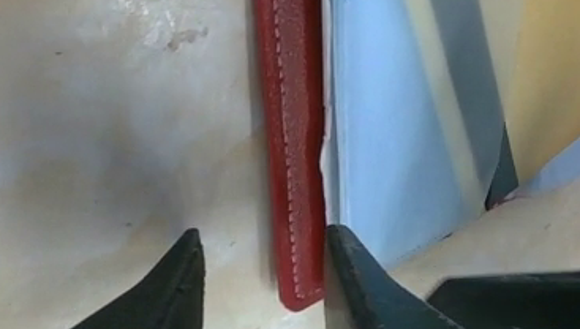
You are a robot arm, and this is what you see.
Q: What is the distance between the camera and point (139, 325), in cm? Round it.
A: Around 9cm.
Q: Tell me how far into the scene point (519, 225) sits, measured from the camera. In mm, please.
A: Around 229mm.
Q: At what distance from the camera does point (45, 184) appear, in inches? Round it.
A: Around 5in.
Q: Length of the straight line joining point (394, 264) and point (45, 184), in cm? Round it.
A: Around 9cm.
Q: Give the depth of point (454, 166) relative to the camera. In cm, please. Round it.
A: Around 18cm.
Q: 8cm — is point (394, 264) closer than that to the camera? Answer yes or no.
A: No.
